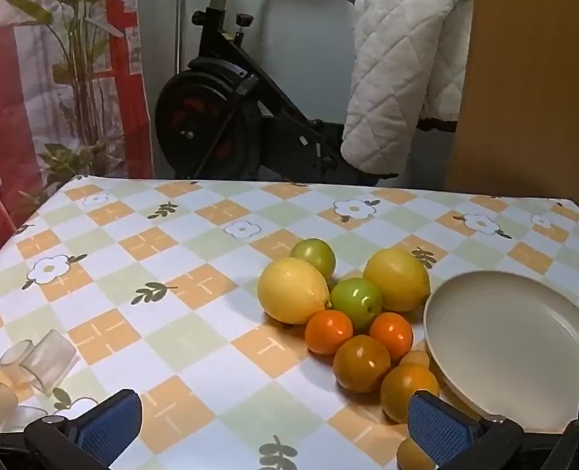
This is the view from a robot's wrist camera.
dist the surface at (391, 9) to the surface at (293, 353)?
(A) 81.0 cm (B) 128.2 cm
(A) 81.0 cm
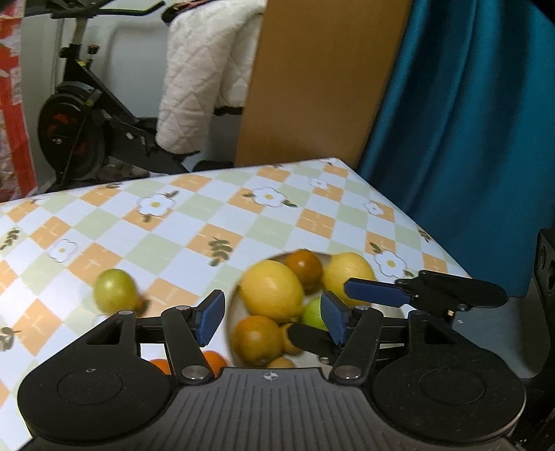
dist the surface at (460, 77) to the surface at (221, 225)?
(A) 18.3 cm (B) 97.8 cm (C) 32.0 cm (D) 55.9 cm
(D) 55.9 cm
